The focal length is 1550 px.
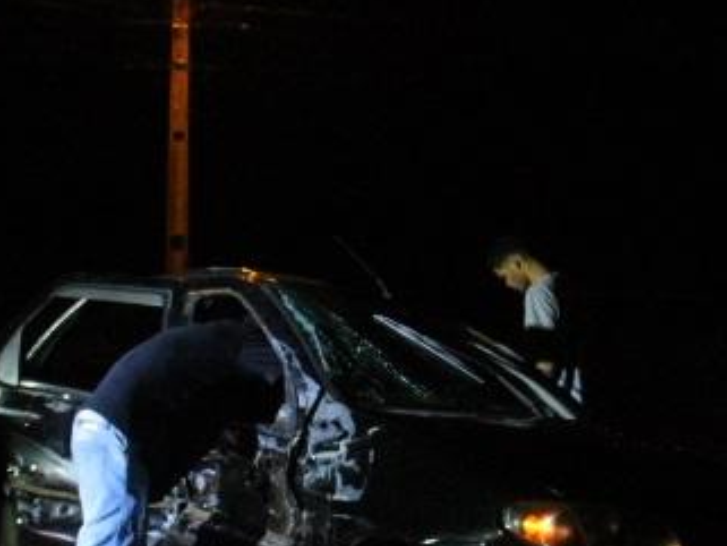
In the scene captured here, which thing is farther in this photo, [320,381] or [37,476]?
[37,476]

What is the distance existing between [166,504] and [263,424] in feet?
2.08

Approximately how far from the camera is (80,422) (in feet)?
18.1

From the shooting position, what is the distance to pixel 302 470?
17.6ft

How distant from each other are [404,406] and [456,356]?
79cm

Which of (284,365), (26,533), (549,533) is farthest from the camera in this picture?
(26,533)

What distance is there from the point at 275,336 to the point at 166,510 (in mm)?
824

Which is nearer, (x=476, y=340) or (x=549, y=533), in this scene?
(x=549, y=533)

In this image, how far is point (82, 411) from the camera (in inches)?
218

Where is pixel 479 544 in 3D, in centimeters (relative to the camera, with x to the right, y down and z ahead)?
(36, 84, 478)

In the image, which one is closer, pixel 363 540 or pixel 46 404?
pixel 363 540

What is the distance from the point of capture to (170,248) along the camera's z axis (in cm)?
1688

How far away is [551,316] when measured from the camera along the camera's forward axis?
8.45 metres

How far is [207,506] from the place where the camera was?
575 centimetres

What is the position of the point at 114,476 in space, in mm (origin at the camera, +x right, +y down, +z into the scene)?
(-880, 720, 5434)

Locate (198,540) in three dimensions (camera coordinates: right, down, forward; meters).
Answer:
(-0.62, 1.00, 5.74)

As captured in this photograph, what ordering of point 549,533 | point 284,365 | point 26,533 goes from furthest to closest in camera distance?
point 26,533
point 284,365
point 549,533

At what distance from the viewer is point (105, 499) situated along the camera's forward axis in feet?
17.8

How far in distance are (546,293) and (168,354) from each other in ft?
11.5

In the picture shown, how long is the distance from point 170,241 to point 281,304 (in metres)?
11.1

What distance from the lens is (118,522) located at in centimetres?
543

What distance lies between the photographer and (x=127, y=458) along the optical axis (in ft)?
17.9

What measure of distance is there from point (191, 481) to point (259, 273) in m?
0.90
